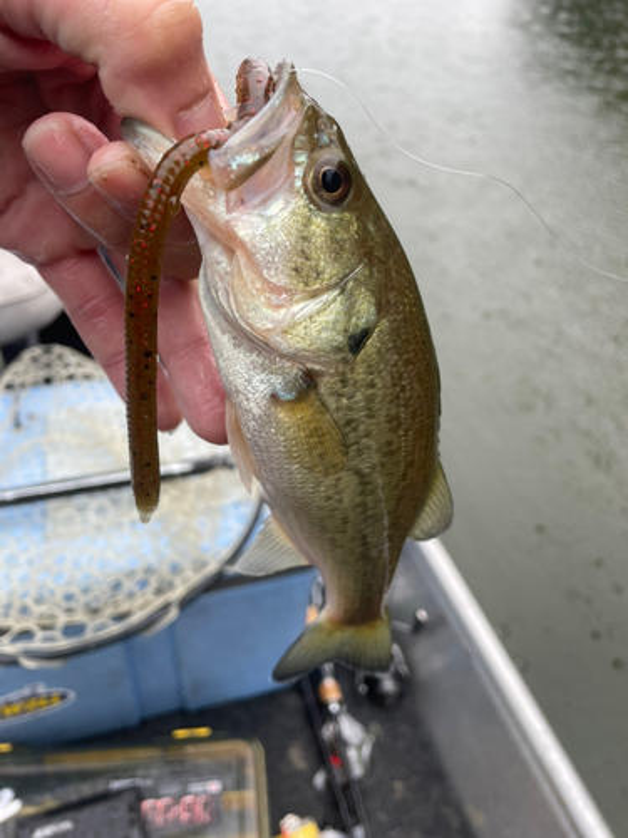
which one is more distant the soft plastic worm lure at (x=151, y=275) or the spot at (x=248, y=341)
the spot at (x=248, y=341)
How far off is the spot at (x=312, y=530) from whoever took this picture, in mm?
273 mm
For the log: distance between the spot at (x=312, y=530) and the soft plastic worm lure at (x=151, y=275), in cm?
11.3 cm
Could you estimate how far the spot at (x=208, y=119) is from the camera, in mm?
232 mm
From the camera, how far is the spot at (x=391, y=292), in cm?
24.2 cm
